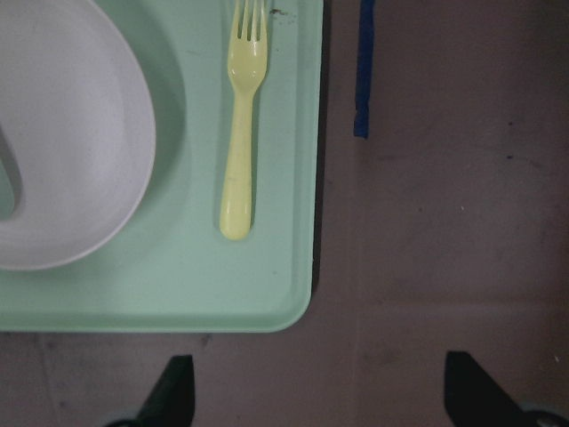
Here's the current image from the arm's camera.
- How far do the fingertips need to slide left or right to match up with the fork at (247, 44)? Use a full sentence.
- With respect to the gripper tips, the lateral displacement of the fork at (247, 44) is 4 centimeters left.
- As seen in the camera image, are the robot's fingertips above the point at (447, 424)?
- Yes.
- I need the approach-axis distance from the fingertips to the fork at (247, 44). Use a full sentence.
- In the gripper's forward direction, the gap from the tips to the fork at (247, 44) measures 12 centimeters.
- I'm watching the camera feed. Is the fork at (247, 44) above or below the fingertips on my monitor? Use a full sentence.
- The fork at (247, 44) appears above the fingertips in the image.
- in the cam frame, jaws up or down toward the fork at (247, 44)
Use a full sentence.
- To be aimed dead at the fork at (247, 44), I should move in my camera view up.
